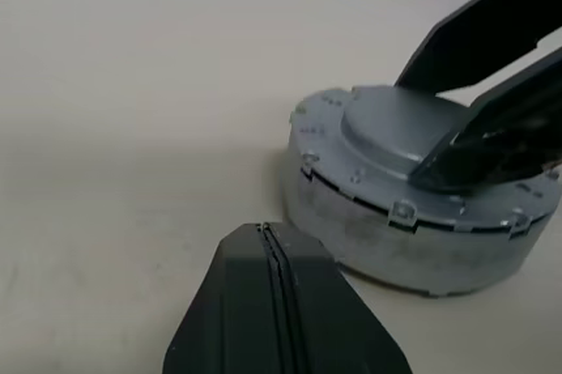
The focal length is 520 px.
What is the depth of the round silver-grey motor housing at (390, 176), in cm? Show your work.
Physical size ≈ 8.7 cm
Edge pixels: (292, 117), (524, 258)
Size in the image = √((524 - 292)² + (258 - 117)²) = 271 px
Distance from the camera = focal length · physical size / size in the image = 520 · 8.7 / 271 = 16.7 cm
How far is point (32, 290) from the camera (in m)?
0.144
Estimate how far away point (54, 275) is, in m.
0.150
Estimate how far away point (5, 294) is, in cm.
14.2
